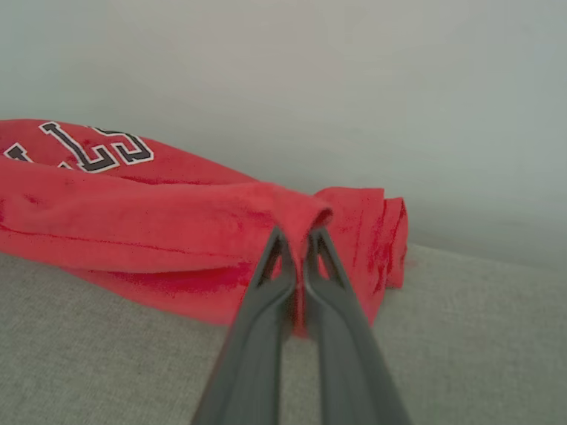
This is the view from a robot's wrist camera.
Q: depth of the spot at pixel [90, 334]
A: Approx. 22.1 cm.
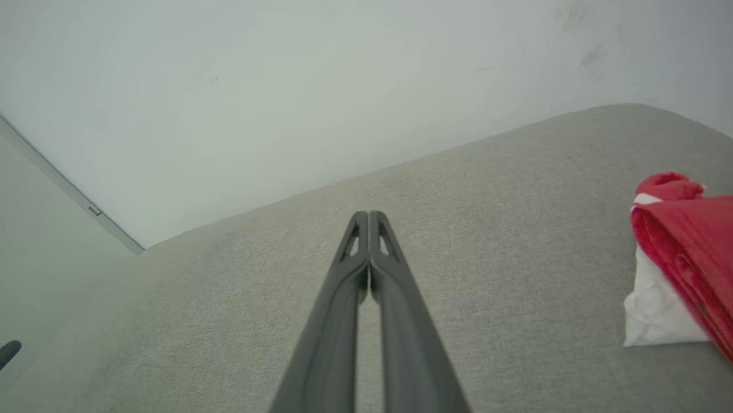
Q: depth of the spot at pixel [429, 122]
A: Approx. 64.3 cm.
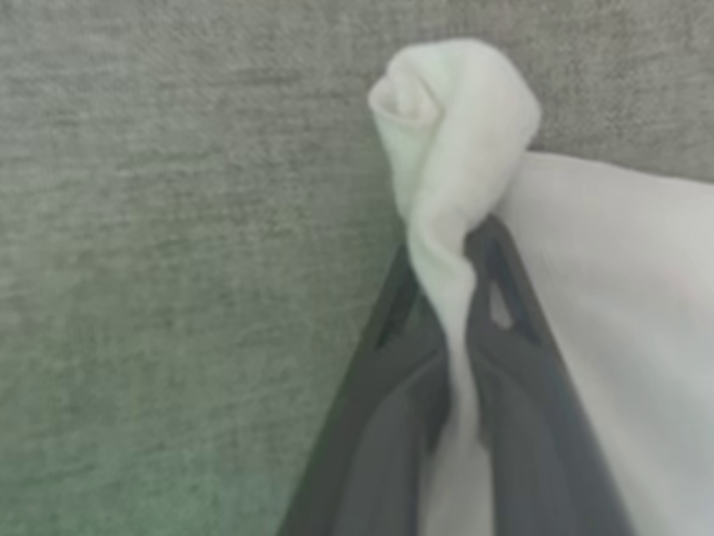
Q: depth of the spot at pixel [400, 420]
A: Approx. 7.2 cm.
